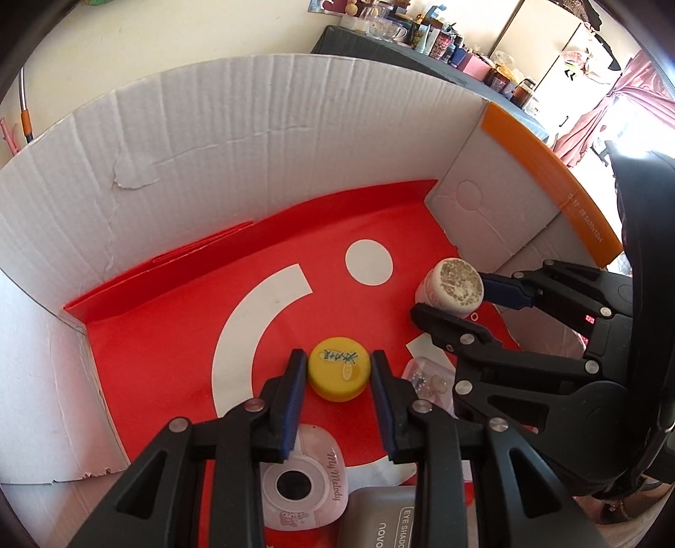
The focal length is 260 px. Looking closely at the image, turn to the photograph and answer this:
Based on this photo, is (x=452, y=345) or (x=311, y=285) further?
(x=311, y=285)

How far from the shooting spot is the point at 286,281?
0.145 meters

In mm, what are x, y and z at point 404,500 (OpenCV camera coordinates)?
(31, 96, 88)

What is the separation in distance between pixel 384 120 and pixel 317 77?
4.7cm

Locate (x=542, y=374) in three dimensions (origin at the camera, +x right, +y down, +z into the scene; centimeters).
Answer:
(8.0, 3.2, 7.4)

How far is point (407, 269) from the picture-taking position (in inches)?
6.71

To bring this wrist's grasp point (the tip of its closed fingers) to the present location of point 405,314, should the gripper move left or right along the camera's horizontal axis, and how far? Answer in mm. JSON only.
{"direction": "right", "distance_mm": 42}

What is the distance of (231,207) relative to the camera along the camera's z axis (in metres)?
0.111

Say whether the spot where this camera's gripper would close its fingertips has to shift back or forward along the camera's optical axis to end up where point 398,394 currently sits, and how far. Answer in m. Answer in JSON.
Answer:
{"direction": "back", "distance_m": 0.046}

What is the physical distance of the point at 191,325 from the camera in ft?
0.392

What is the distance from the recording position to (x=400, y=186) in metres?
0.167

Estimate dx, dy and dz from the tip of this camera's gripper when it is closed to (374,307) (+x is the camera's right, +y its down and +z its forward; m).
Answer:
(0.022, -0.026, 0.022)

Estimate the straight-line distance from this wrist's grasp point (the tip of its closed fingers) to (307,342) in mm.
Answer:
18

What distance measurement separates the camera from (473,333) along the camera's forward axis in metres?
0.111

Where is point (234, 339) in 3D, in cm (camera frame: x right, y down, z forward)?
(-5.3, 2.4, 12.4)

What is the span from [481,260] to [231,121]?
0.188 metres

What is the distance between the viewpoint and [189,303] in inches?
4.85

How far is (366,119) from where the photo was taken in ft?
0.347

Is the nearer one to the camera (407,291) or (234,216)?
(234,216)

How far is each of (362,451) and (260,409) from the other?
0.070 metres

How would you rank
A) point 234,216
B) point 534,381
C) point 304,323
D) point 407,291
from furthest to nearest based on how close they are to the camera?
point 407,291, point 304,323, point 234,216, point 534,381

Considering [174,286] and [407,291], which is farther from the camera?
[407,291]

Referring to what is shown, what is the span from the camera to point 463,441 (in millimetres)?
63

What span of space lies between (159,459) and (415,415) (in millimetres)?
79

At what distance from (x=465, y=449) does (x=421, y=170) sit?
6.64 inches

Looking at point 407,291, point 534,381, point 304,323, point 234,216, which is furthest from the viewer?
point 407,291

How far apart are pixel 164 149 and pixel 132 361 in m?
0.106
